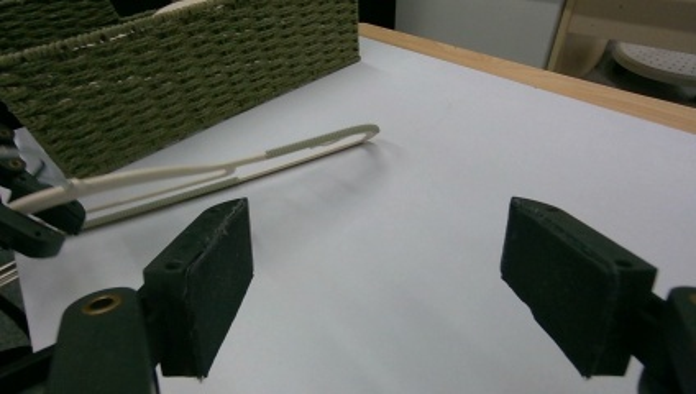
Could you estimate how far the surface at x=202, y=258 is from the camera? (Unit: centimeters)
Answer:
approx. 7.1 centimeters
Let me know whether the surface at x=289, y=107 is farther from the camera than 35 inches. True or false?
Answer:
false
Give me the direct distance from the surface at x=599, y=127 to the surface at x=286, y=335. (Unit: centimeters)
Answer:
approx. 33.6 centimeters
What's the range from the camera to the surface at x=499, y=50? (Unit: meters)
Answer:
approx. 1.427 meters
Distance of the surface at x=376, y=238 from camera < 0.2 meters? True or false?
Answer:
false
